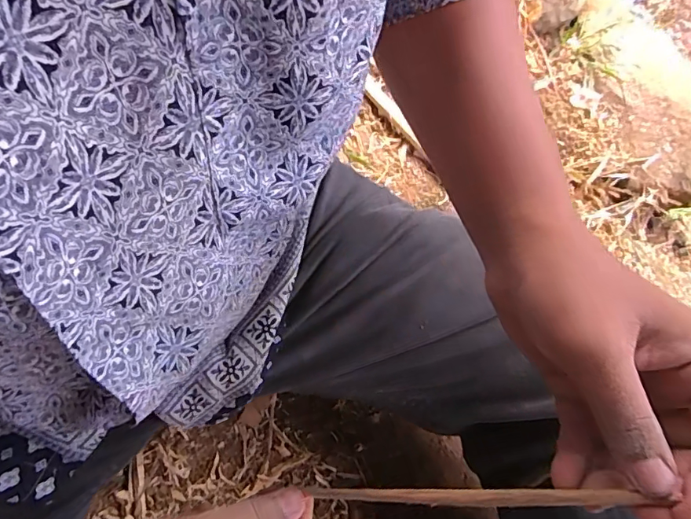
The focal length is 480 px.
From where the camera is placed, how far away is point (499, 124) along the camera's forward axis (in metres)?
0.27

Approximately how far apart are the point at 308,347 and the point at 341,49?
0.787ft

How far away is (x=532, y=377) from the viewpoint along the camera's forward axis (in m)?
0.38

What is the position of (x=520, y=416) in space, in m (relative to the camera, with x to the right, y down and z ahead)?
(0.141, 0.127, 0.399)

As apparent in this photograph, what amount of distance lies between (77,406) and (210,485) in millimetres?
276

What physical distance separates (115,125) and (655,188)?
0.87m

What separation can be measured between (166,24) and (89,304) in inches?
4.66

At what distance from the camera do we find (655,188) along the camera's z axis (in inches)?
32.05

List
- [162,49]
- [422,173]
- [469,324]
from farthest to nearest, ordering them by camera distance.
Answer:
[422,173]
[469,324]
[162,49]

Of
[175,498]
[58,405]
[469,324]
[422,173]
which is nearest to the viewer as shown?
[58,405]

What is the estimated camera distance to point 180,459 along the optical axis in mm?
477

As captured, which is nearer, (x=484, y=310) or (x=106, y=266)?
(x=106, y=266)

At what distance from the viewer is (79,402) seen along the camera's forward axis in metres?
0.25

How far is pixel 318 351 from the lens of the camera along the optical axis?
15.24 inches

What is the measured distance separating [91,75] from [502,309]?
0.740 feet

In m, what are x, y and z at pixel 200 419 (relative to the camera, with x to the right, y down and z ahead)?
(-0.105, 0.115, 0.339)

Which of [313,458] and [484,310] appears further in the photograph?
[313,458]

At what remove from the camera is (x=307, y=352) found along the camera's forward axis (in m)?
0.39

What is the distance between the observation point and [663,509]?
0.687ft

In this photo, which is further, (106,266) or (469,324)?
(469,324)

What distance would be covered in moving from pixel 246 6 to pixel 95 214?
0.327 ft

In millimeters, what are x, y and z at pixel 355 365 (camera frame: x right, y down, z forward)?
(8, 87, 396)

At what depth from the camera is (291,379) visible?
0.40 metres
